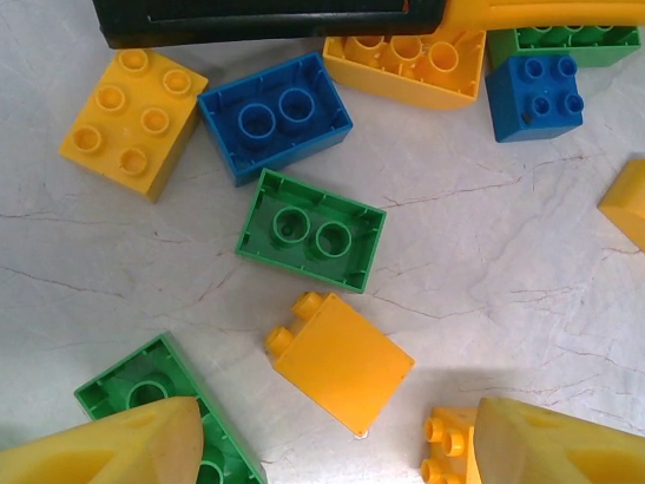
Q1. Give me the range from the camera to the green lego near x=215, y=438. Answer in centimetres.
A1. Its depth is about 16 centimetres.

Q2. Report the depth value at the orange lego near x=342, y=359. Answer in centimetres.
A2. Roughly 15 centimetres from the viewpoint.

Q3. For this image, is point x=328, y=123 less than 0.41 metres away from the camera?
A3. Yes.

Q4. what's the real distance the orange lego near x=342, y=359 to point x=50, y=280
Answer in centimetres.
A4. It's about 11 centimetres.

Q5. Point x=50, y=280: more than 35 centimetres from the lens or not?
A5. No.

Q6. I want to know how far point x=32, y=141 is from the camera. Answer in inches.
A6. Estimated at 7 inches.

